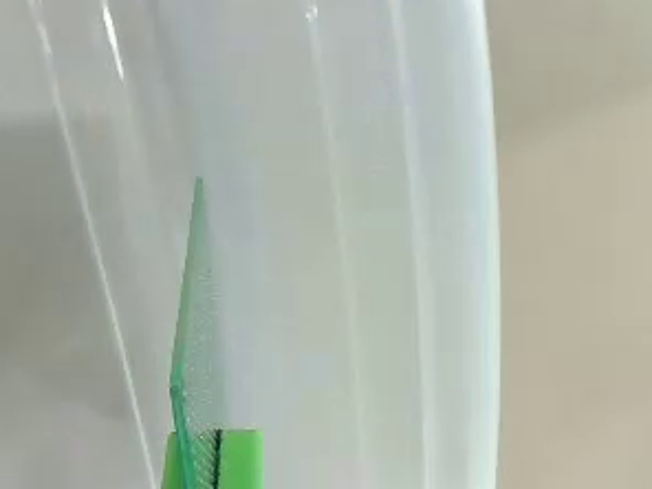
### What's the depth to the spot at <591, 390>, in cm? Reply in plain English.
From the lens, the spot at <591, 390> is about 38.6 centimeters away.

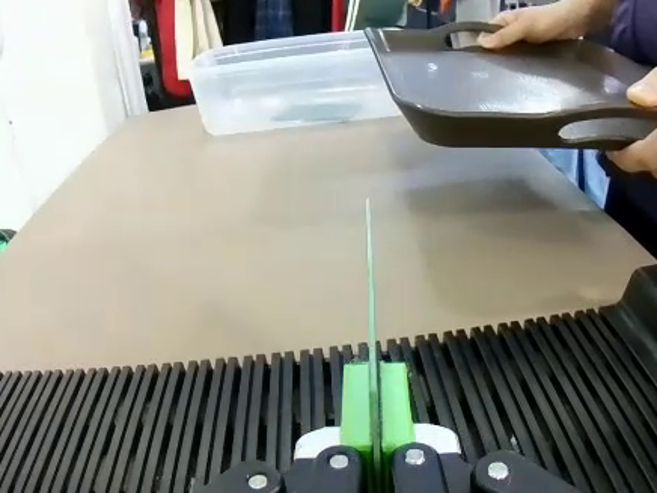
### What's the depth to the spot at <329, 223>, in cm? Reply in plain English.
From the lens, the spot at <329, 223> is about 47.0 centimeters away.

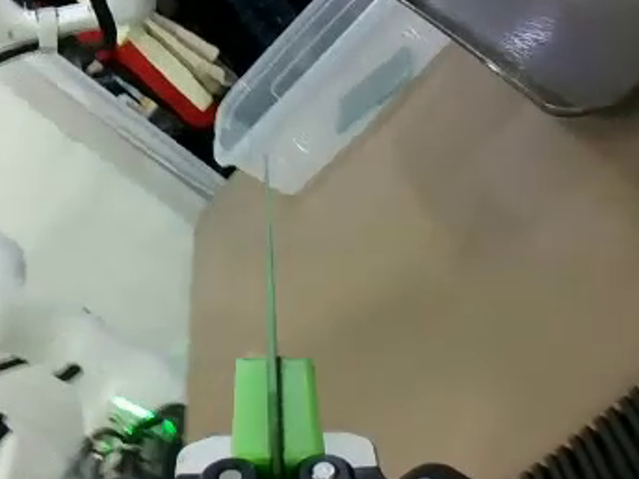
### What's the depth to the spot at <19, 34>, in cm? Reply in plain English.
From the lens, the spot at <19, 34> is about 82.5 centimeters away.

